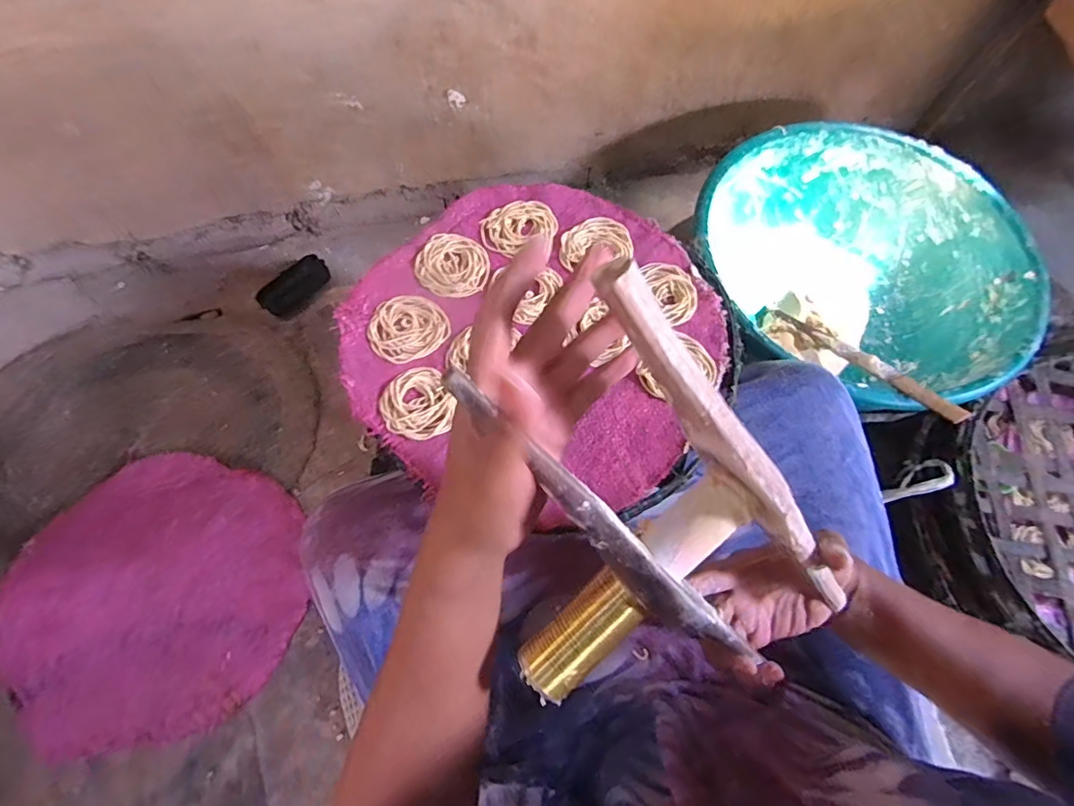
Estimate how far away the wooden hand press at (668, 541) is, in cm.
23.8
